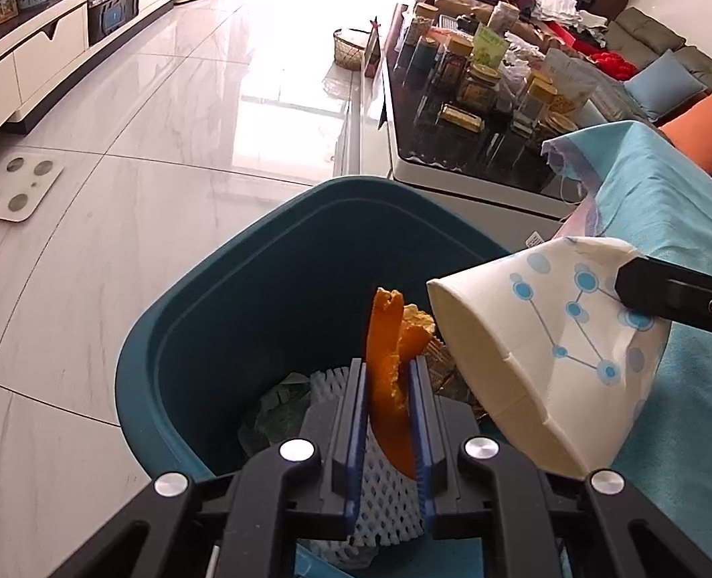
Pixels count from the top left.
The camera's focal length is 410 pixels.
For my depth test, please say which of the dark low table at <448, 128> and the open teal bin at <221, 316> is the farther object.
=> The dark low table
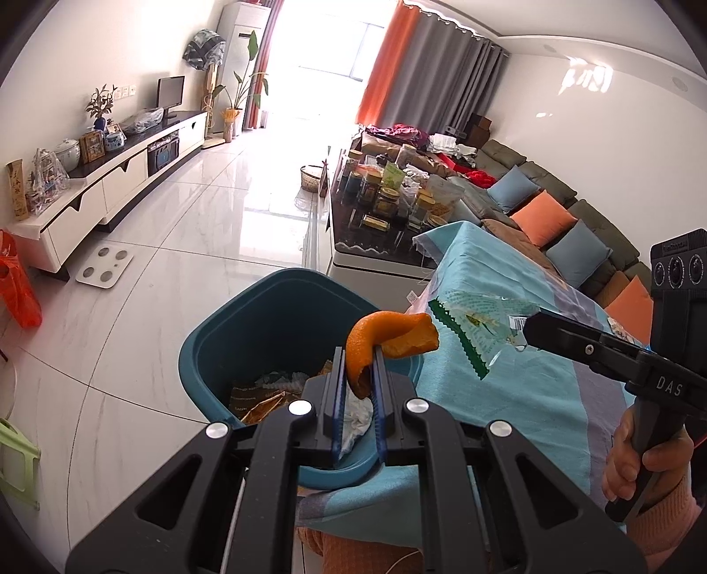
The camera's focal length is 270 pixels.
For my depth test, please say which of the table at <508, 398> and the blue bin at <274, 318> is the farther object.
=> The blue bin
